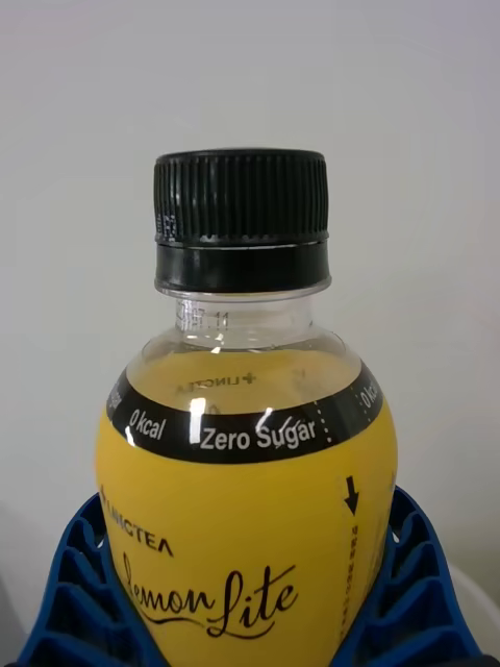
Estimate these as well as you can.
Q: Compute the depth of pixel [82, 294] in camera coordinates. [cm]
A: 30.2
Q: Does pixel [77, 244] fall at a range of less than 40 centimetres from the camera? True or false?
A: True
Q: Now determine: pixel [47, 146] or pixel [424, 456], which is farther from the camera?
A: pixel [47, 146]
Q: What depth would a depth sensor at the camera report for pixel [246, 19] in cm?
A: 21.1
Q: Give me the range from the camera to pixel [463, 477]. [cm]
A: 23.5
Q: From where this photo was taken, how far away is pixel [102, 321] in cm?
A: 30.3
